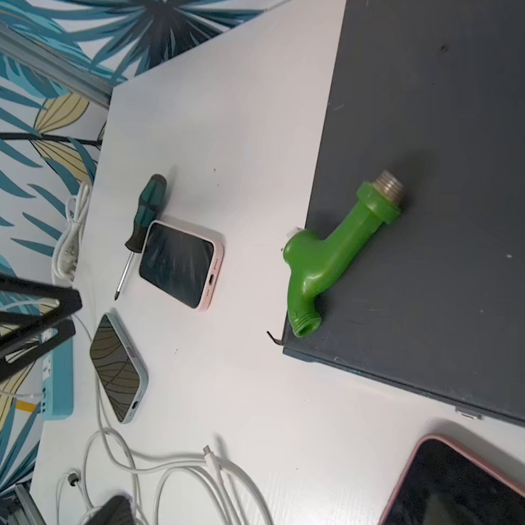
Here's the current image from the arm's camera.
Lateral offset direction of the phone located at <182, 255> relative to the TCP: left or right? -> Left, as far as I can tell.
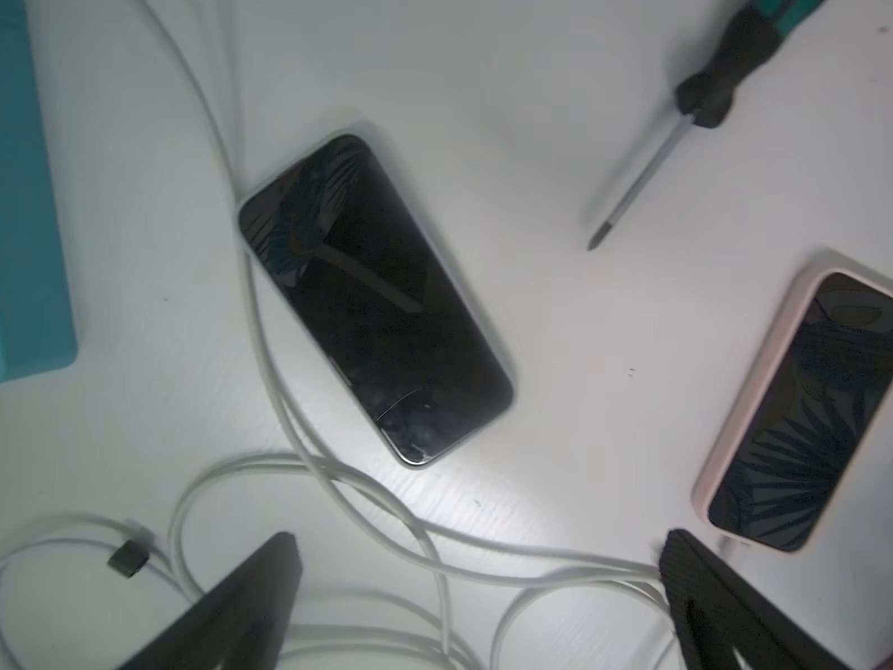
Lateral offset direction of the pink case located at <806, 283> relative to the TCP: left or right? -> Right, as far as I can tell.
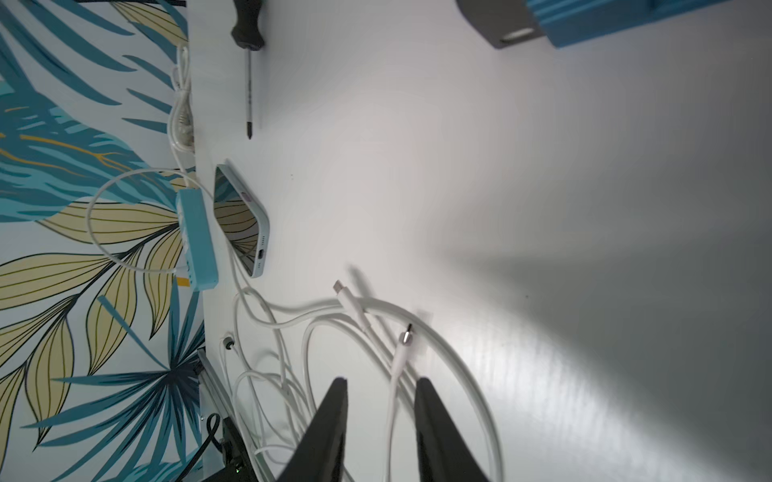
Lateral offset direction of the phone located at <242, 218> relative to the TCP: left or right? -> Left, as far as I can tell.
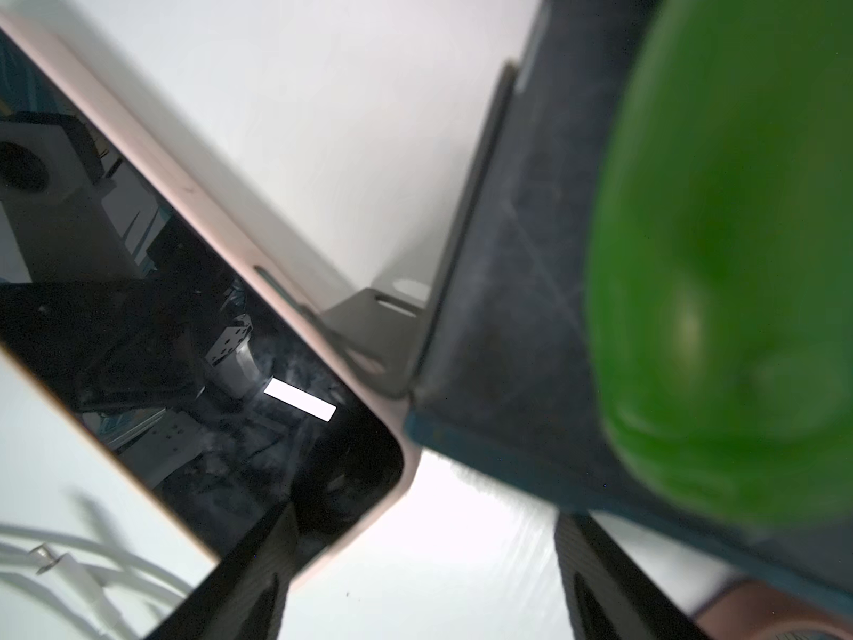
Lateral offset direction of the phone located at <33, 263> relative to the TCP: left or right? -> Left, as far as I can tell.
